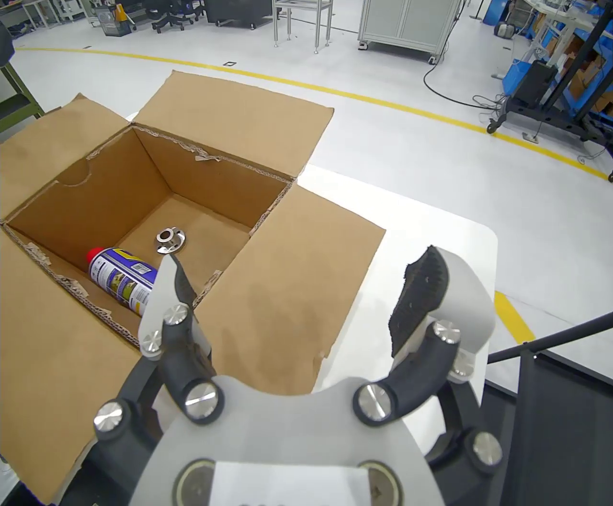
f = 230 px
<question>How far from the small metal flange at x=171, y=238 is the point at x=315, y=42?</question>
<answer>323 centimeters</answer>
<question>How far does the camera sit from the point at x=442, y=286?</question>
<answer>8 centimeters</answer>
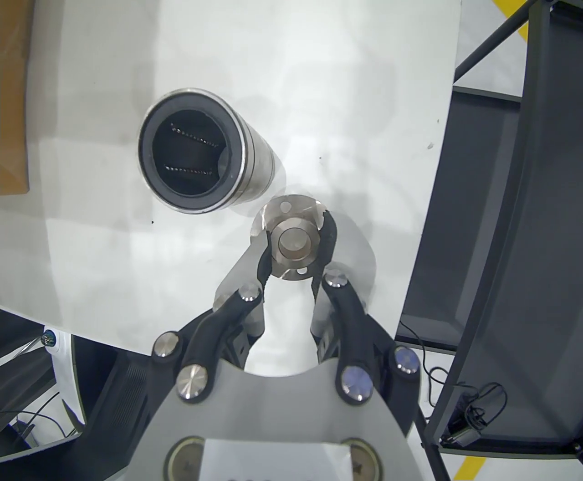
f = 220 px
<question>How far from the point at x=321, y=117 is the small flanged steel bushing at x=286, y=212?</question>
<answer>7 centimeters</answer>
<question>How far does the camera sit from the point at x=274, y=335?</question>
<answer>19 centimeters</answer>
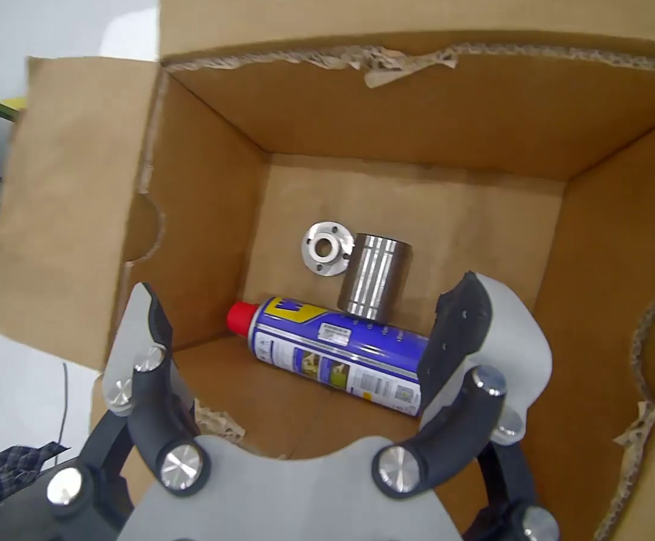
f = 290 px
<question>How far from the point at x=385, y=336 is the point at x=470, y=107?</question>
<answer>17 centimeters</answer>
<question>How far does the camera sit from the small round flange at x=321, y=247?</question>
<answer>30 centimeters</answer>
